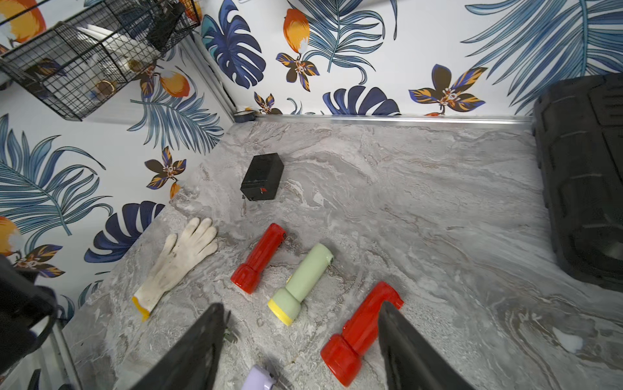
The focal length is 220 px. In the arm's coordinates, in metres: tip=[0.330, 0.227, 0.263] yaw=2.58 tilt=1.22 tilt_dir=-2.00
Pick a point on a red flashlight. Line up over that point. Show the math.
Red flashlight: pixel (347, 345)
Going straight down, the gripper lands at: (370, 372)
Error right in the image ≈ -0.018 m
Error up in the image ≈ 0.022 m
Image right, in the arm's axes = (cos(yaw), sin(yaw)) = (cos(2.58), sin(2.58)) = (-0.846, 0.533)
Image up, in the arm's axes = (-sin(yaw), cos(yaw)) = (-0.533, -0.846)
Move = error right × image right + error up × image up = -0.018 × (-0.846, 0.533) + 0.022 × (-0.533, -0.846) = (0.004, -0.028) m
Goal = tip + move = (0.330, 0.227) + (0.004, -0.028) = (0.334, 0.199) m
Length of the move = √(0.004² + (-0.028)²) = 0.028 m
Already lined up (within 0.02 m)? 0.028 ≥ 0.02, so no
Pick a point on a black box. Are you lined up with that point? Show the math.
Black box: pixel (260, 183)
Going straight down, the gripper lands at: (370, 372)
Error right in the image ≈ -0.171 m
Error up in the image ≈ 0.307 m
Image right, in the arm's axes = (cos(yaw), sin(yaw)) = (cos(2.58), sin(2.58)) = (-0.846, 0.533)
Image up, in the arm's axes = (-sin(yaw), cos(yaw)) = (-0.533, -0.846)
Move = error right × image right + error up × image up = -0.171 × (-0.846, 0.533) + 0.307 × (-0.533, -0.846) = (-0.019, -0.351) m
Goal = tip + move = (0.330, 0.227) + (-0.019, -0.351) = (0.311, -0.124) m
Length of the move = √((-0.019)² + (-0.351)²) = 0.352 m
Lined up (within 0.02 m)? 0.352 ≥ 0.02, so no
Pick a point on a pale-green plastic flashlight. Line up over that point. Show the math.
Pale-green plastic flashlight: pixel (288, 297)
Going straight down, the gripper lands at: (370, 372)
Error right in the image ≈ -0.097 m
Error up in the image ≈ 0.081 m
Image right, in the arm's axes = (cos(yaw), sin(yaw)) = (cos(2.58), sin(2.58)) = (-0.846, 0.533)
Image up, in the arm's axes = (-sin(yaw), cos(yaw)) = (-0.533, -0.846)
Move = error right × image right + error up × image up = -0.097 × (-0.846, 0.533) + 0.081 × (-0.533, -0.846) = (0.039, -0.120) m
Goal = tip + move = (0.330, 0.227) + (0.039, -0.120) = (0.369, 0.107) m
Length of the move = √(0.039² + (-0.120)²) = 0.126 m
Already lined up (within 0.02 m)? 0.126 ≥ 0.02, so no
